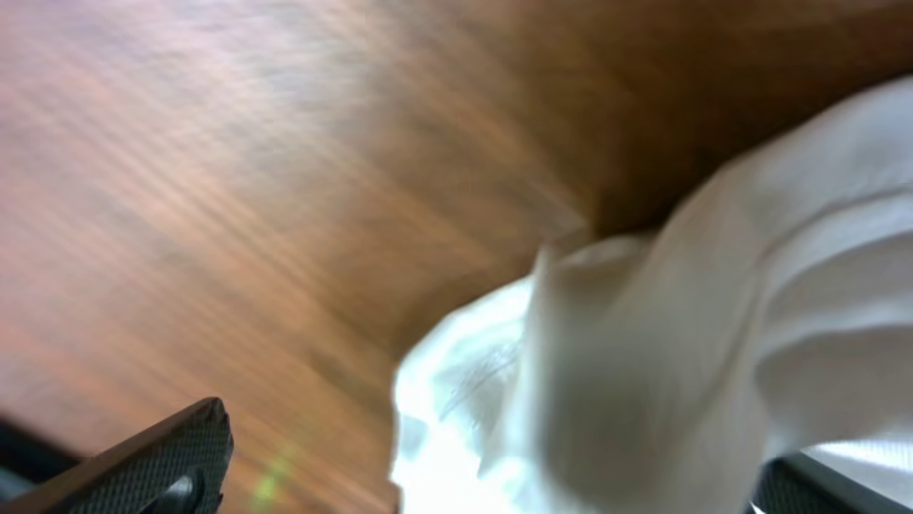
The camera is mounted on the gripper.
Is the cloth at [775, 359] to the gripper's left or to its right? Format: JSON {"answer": "right"}
